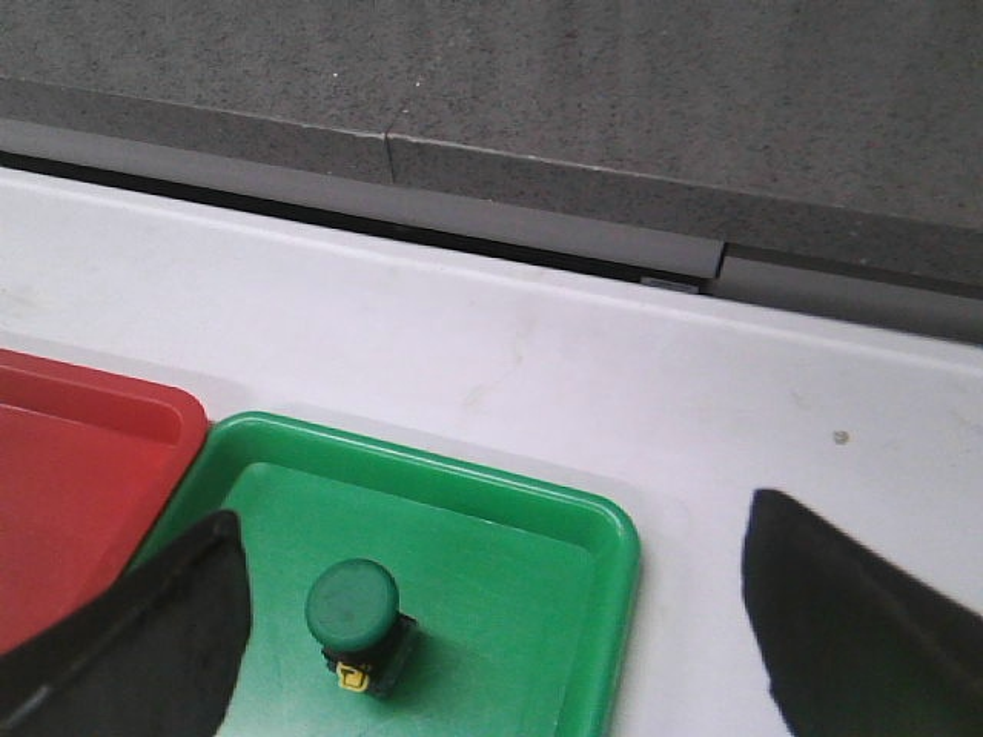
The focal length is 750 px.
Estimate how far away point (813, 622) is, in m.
0.095
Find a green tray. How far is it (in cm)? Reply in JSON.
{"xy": [513, 568], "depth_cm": 40.2}
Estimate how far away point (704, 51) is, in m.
0.537
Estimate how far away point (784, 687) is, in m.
0.104
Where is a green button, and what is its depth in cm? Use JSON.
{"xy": [354, 602], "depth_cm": 31.3}
